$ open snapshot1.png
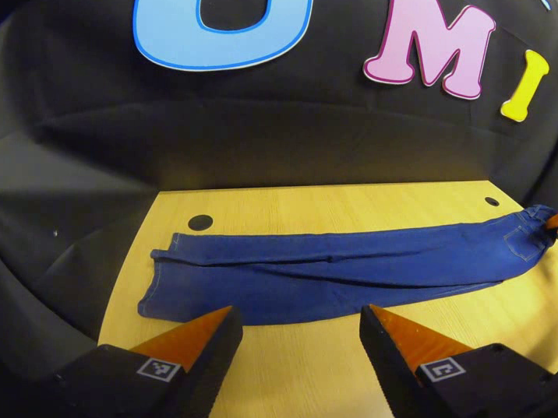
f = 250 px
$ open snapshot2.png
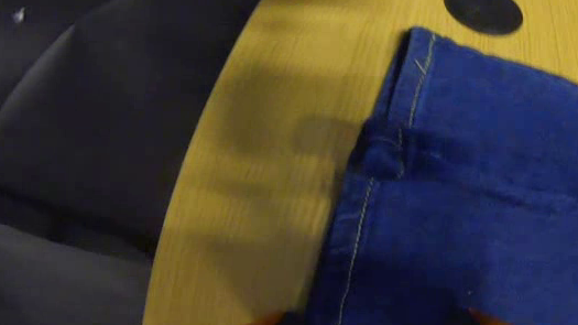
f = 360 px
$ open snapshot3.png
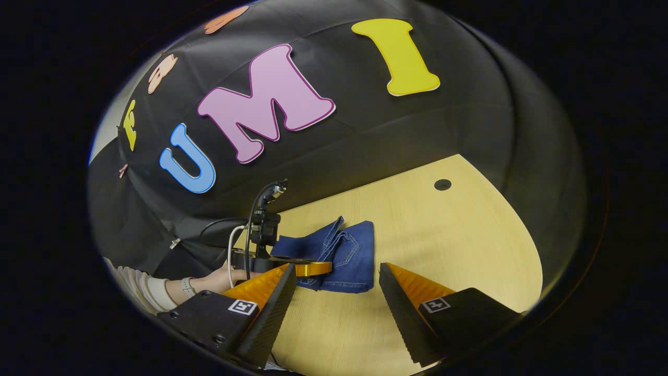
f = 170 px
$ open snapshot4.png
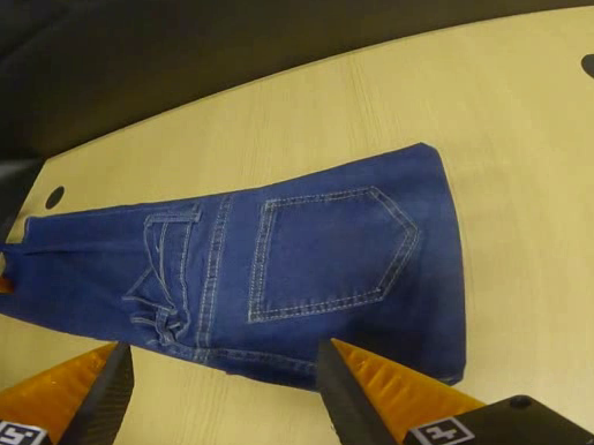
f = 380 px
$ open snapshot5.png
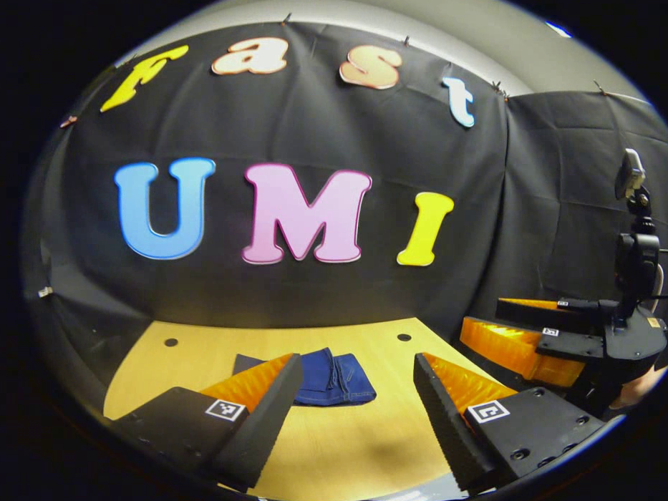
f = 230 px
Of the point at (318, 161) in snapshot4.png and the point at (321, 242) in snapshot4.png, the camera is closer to the point at (321, 242) in snapshot4.png.
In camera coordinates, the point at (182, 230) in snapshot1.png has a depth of 0.508 metres.
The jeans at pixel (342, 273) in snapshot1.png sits 0.404 metres from the camera.
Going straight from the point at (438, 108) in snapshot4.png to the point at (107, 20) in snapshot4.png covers 0.379 metres.
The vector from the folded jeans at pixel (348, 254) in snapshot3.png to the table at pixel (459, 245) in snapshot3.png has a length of 0.256 metres.
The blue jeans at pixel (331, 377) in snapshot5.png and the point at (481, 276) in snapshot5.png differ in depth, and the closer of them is the blue jeans at pixel (331, 377) in snapshot5.png.
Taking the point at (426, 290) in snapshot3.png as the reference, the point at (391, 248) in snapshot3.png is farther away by 0.273 metres.
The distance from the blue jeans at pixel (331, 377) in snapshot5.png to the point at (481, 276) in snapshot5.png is 0.858 metres.
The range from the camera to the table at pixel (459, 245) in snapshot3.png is 0.266 metres.
